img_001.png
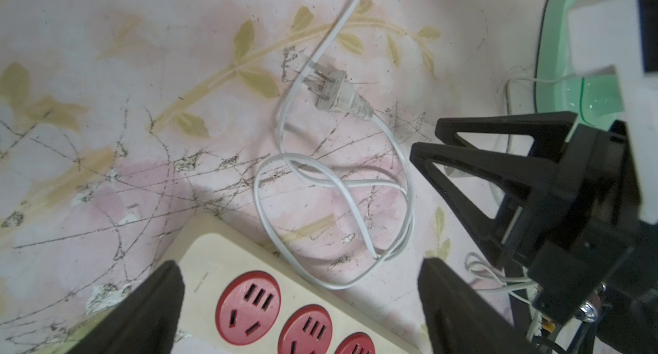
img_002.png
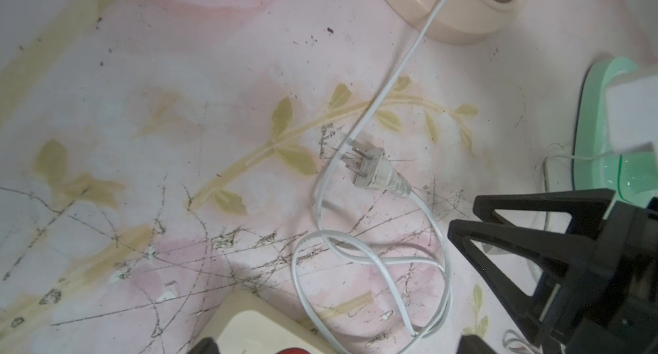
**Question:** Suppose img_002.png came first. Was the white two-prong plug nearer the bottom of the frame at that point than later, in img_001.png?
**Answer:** yes

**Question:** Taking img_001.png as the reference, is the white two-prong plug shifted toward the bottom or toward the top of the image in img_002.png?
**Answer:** toward the bottom

